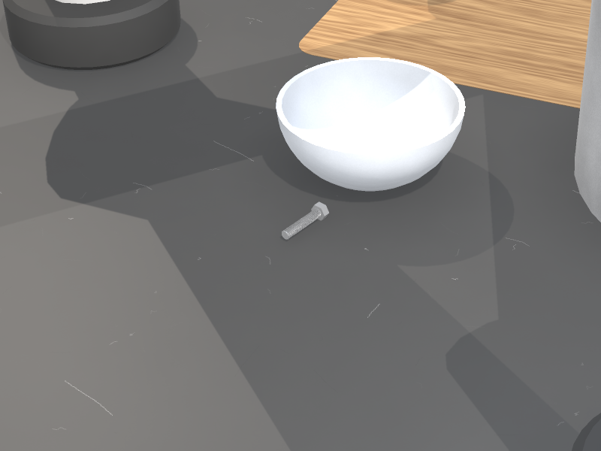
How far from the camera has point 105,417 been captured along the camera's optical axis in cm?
50.1

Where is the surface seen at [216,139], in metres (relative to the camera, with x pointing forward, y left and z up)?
(0.673, 0.047, 0.048)

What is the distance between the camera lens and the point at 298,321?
548 millimetres

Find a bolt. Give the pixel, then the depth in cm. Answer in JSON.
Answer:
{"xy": [307, 219], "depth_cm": 60.1}

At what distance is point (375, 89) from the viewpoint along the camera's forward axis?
667 millimetres

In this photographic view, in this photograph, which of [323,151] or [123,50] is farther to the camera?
[123,50]

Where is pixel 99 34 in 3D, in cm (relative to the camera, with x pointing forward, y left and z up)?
(72.2, 12.0, 11.4)

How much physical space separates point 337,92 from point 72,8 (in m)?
0.179

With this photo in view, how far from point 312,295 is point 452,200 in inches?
4.10

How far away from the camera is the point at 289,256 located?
58.6 cm

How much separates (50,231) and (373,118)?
0.187m

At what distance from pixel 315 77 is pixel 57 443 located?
259 millimetres

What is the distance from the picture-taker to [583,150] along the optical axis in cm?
61.2

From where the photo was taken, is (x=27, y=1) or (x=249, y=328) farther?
(x=27, y=1)

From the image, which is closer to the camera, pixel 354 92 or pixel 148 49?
pixel 354 92

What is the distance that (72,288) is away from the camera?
0.570m

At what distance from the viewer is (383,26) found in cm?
77.7

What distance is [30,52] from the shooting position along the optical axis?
74.0 cm
